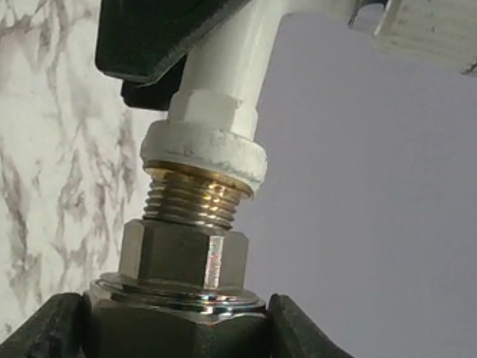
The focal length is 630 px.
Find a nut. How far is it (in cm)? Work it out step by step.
Location: (177, 253)
Edges: (123, 247), (247, 263)
Span in pixels = √((247 - 123)² + (263 - 247)²) = 125 px
True span ≈ 2.7 cm
Distance from the camera = focal length × true span / span in pixels = 630 × 2.7 / 125 = 13.6 cm
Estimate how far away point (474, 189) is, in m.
0.618
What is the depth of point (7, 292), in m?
0.525
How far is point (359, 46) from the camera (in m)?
0.685
